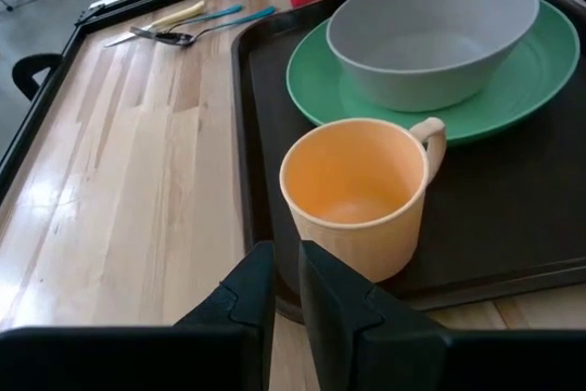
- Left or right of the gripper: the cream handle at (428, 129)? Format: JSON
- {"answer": "right"}
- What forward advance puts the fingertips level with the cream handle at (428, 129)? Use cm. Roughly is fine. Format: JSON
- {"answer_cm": 14}
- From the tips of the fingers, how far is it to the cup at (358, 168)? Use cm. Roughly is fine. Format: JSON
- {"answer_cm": 17}
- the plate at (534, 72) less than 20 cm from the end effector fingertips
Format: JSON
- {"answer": false}
